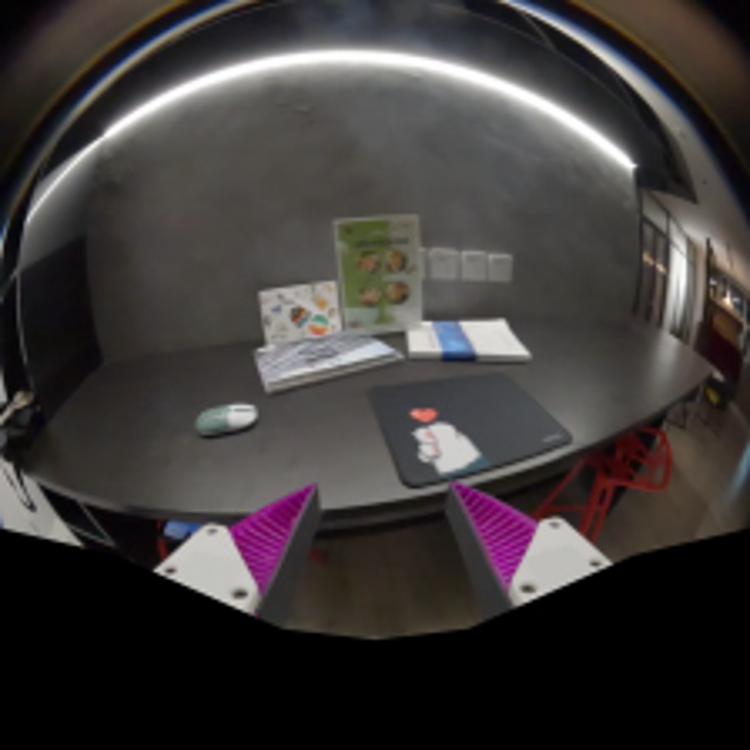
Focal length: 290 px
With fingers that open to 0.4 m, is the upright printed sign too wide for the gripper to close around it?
no

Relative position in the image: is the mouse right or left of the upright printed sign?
left

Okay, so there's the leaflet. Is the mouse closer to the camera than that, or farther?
closer

